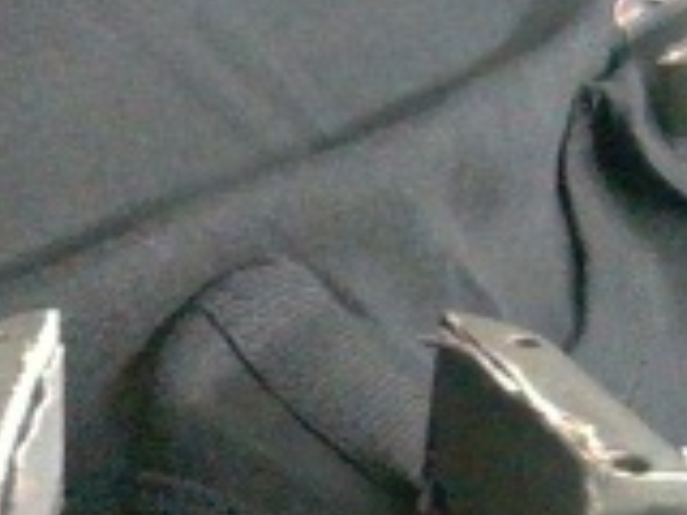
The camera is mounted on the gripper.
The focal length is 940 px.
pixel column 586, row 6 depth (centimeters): 25.8
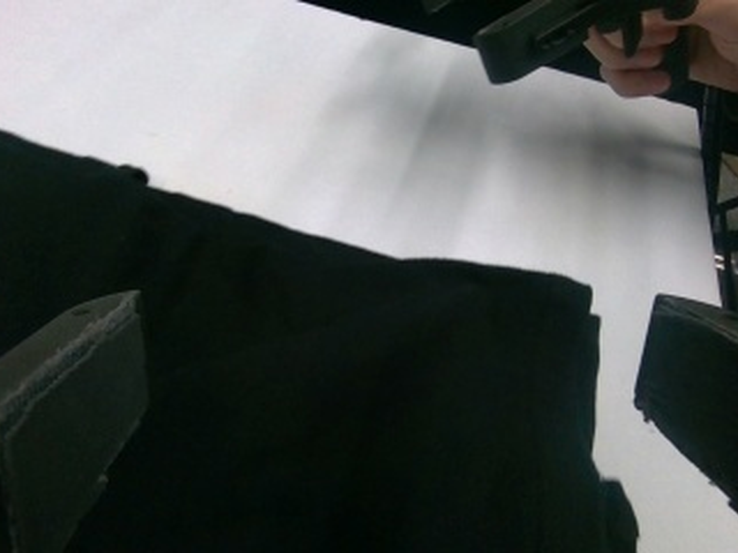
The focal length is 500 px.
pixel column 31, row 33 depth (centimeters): 31.3
